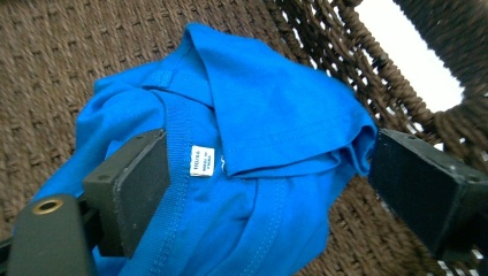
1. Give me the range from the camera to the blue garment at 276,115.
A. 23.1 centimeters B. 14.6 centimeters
B
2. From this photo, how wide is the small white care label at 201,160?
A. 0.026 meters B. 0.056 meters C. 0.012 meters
C
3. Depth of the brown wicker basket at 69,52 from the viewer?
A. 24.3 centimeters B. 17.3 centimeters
B
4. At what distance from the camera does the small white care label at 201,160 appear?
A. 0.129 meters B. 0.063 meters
A
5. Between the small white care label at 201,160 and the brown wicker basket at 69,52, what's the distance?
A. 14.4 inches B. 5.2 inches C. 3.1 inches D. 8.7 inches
B
